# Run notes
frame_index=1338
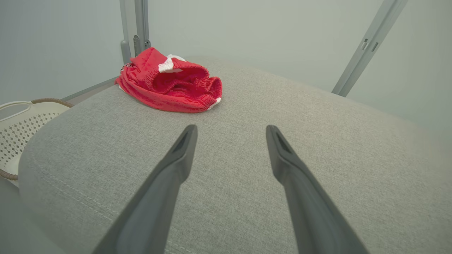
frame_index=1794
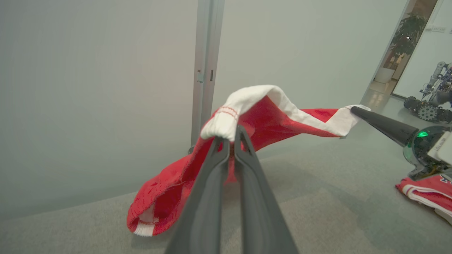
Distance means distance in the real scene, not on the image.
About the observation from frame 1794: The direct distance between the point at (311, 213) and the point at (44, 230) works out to 35cm.
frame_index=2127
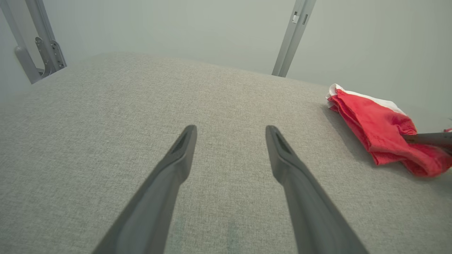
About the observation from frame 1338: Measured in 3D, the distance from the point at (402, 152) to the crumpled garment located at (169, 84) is 40cm.
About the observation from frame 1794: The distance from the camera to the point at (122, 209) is 24cm.
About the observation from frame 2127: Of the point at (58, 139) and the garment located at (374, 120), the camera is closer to the point at (58, 139).
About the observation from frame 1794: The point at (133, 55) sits 34cm from the camera.
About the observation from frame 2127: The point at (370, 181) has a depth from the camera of 21cm.
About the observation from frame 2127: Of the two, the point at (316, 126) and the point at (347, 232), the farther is the point at (316, 126).
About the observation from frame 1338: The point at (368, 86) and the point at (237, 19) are 60cm apart.
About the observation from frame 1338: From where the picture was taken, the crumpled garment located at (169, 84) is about 28cm away.
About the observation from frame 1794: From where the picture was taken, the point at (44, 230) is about 19cm away.
